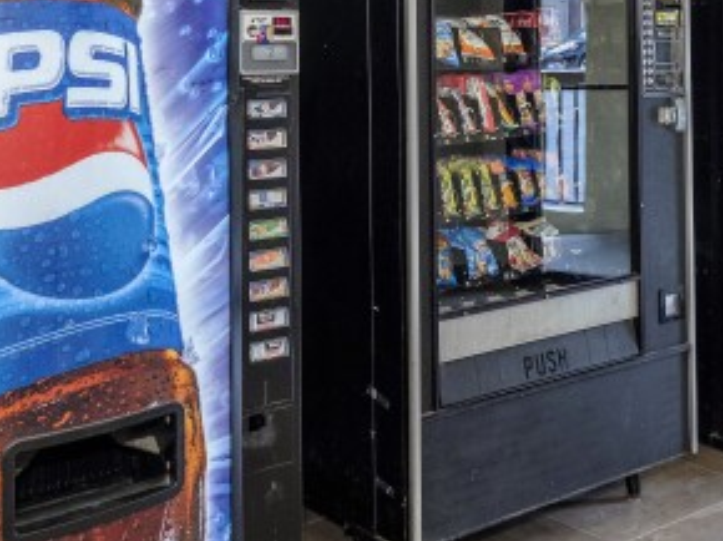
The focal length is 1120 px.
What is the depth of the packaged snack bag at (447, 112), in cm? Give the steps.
Edges: (444, 86), (451, 139)
Physical span: about 13.5 cm
Apparent span = sqrt((451 - 444)^2 + (139 - 86)^2) = 53 px
Distance = focal length * physical span / apparent span = 1120 * 13.5 / 53 = 285.3 cm
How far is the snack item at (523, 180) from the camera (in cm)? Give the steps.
Edges: (520, 149), (527, 211)
Physical span: about 16.9 cm
Apparent span = sqrt((527 - 520)^2 + (211 - 149)^2) = 62 px
Distance = focal length * physical span / apparent span = 1120 * 16.9 / 62 = 305.3 cm
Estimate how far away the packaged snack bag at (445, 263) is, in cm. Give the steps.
Edges: (442, 232), (447, 288)
Physical span: about 14.3 cm
Apparent span = sqrt((447 - 442)^2 + (288 - 232)^2) = 56 px
Distance = focal length * physical span / apparent span = 1120 * 14.3 / 56 = 286.0 cm
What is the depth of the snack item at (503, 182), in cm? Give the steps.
Edges: (492, 158), (513, 213)
Physical span: about 15.4 cm
Apparent span = sqrt((513 - 492)^2 + (213 - 158)^2) = 59 px
Distance = focal length * physical span / apparent span = 1120 * 15.4 / 59 = 292.3 cm
